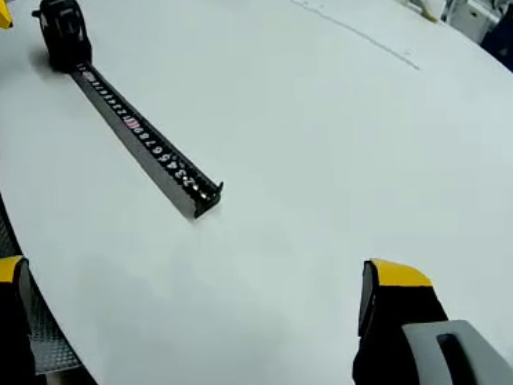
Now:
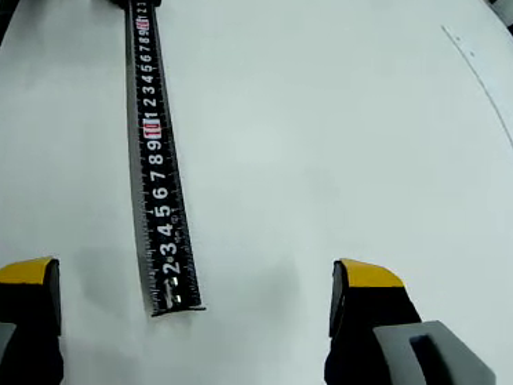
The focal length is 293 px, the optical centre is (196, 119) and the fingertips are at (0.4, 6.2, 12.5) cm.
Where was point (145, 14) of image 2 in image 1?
[86, 70]
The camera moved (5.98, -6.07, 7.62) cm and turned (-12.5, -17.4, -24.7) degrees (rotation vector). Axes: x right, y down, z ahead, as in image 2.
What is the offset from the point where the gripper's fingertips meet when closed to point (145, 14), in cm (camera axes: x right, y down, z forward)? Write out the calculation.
Match in image 1: (86, 70)
Lens distortion: small
With the camera's turn undone = (86, 70) rotated by (12.5, 17.4, 24.7) degrees = (217, -18)
Shift in x = 217 - 145 = 72 px
Pixels from centre = 217 - 196 = 21 px
Depth = (focal length * move right - pixels from centre * move ahead) / shift = (293 * 5.98 - 21 * 7.62) / 72 = (1752.14 - 160.02) / 72 = 1592.12 / 72 = 22.1 cm
Right of the camera ~ -4.0 cm
Down from the camera ~ -8.4 cm
Offset = (right, down, depth) - fingertips = (-4.0, -8.4, 22.1) - (0.4, 6.2, 12.5) = (-4.4, -14.6, 9.6) cm
Is that point where the fingertips would close? no
